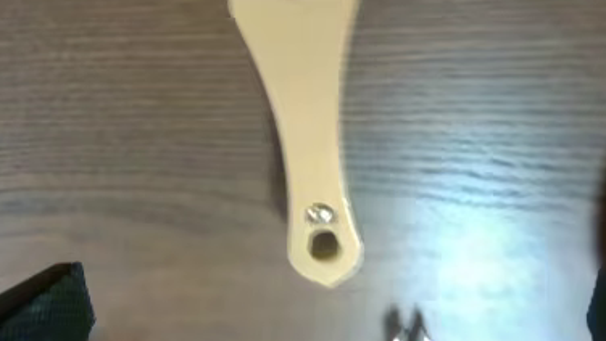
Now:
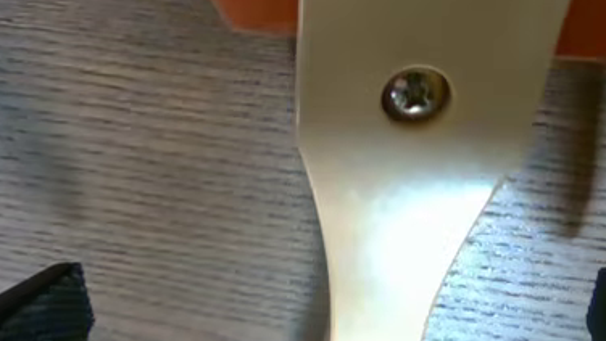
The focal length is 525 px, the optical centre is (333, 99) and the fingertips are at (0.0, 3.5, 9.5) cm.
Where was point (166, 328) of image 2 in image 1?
[186, 194]
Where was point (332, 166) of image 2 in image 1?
[258, 31]
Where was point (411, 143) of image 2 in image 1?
[298, 8]
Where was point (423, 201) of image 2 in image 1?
[311, 39]
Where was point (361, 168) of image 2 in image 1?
[272, 24]
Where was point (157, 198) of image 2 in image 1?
[165, 92]
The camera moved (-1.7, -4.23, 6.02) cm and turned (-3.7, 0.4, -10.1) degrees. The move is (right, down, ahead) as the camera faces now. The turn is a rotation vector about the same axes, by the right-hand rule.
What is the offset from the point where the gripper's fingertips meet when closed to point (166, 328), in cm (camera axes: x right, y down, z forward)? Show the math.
Same point in image 1: (186, 194)
Lens distortion: small
With the camera's turn undone = (186, 194) rotated by (3.7, -0.4, 10.1) degrees = (172, 132)
Shift in y = 132 − 328 = -196 px
Pixels from centre = 132 − 99 = 33 px
Depth = (focal length × move down − pixels from centre × move ahead) / shift = (525 × (-4.23) − 33 × 6.02) / (-196) = (-2220.75 − 198.66) / (-196) = -2419.41 / (-196) = 12.3 cm
Right of the camera = (x − centre x) × depth / focal length = (166 − 333) × 12.3 / 525 = -3.9 cm
Down from the camera = (y − centre y) × depth / focal length = (328 − 99) × 12.3 / 525 = 5.4 cm
From the fingertips = (right, down, depth) − fingertips = (-3.9, 5.4, 12.3) − (0.0, 3.5, 9.5) = (-3.9, 1.9, 2.8) cm
Between the fingers? no
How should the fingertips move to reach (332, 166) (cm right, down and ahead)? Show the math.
Same point in image 1: (258, 31)
Lens distortion: small
With the camera's turn undone = (258, 31) rotated by (3.7, -0.4, 10.1) degrees = (270, -16)
Shift in y = -16 − 166 = -182 px
Pixels from centre = -16 − 99 = -115 px
Depth = (focal length × move down − pixels from centre × move ahead) / shift = (525 × (-4.23) − (-115) × 6.02) / (-182) = (-2220.75 − (-692.3)) / (-182) = -1528.45 / (-182) = 8.4 cm
Right of the camera = (x − centre x) × depth / focal length = (332 − 333) × 8.4 / 525 = 0.0 cm
Down from the camera = (y − centre y) × depth / focal length = (166 − 99) × 8.4 / 525 = 1.1 cm
From the fingertips = (right, down, depth) − fingertips = (0.0, 1.1, 8.4) − (0.0, 3.5, 9.5) = (0.0, -2.4, -1.1) cm
Between the fingers? no
